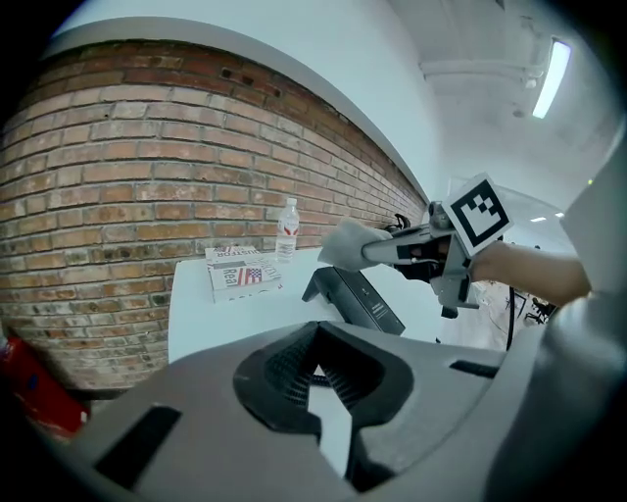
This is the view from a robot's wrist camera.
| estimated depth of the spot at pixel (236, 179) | 432 mm. |
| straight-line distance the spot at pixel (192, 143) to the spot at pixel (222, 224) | 273 mm. |
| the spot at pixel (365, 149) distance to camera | 794 mm. |
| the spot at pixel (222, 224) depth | 451 mm. |
